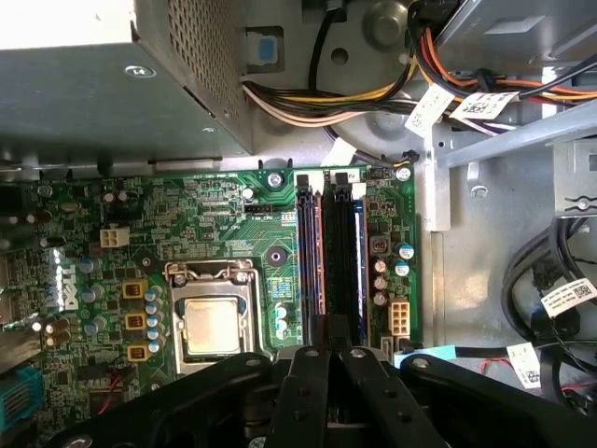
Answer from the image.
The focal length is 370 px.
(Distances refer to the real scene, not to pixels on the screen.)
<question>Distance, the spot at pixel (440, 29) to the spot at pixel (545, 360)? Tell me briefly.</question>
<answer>Roughly 17.4 cm.</answer>
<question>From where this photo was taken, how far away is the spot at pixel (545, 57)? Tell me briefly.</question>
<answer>Maybe 18.2 cm.</answer>
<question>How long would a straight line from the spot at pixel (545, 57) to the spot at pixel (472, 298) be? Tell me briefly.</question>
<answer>About 13.8 cm.</answer>
